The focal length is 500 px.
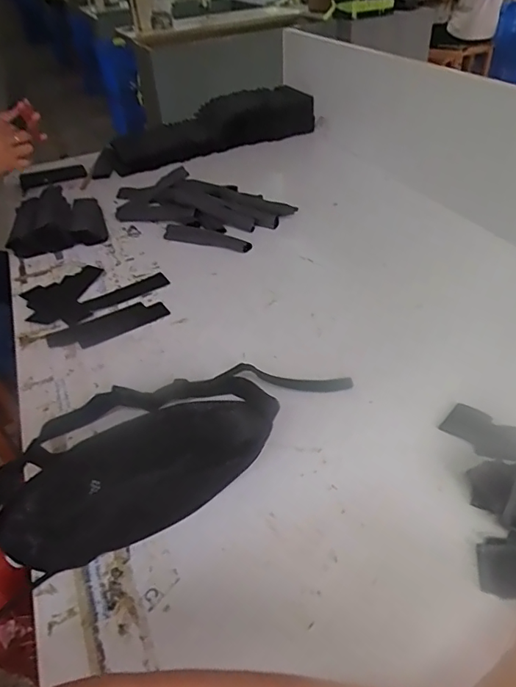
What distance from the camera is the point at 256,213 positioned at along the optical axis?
1.043 m

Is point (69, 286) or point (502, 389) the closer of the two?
point (502, 389)

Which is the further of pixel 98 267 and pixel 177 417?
pixel 98 267

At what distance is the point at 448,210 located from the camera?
3.566 ft

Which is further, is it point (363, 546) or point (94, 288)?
point (94, 288)

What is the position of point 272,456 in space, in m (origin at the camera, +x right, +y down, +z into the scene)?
(0.017, 0.131, 0.576)

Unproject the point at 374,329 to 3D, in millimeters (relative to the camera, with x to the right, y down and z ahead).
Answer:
(176, -22, 751)

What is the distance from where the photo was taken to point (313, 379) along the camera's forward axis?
683mm

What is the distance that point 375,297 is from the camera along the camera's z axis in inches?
32.39

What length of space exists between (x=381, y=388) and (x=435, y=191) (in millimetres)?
675

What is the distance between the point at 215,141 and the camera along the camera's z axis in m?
1.412

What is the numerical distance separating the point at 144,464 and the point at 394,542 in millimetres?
263

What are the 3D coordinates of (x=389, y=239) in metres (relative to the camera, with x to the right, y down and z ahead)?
(0.259, -0.205, 0.981)

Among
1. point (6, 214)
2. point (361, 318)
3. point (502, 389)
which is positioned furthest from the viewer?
point (6, 214)

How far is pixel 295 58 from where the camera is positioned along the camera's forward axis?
148.3 cm

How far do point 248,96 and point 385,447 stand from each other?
3.917 ft

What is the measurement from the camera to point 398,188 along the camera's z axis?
3.816 feet

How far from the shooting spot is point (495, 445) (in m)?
0.570

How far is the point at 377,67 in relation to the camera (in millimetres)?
1299

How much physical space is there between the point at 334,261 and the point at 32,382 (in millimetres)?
553

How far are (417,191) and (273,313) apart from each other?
1.858 ft

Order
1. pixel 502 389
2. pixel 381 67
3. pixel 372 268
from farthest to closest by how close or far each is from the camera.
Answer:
pixel 381 67, pixel 372 268, pixel 502 389

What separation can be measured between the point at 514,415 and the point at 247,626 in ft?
1.288
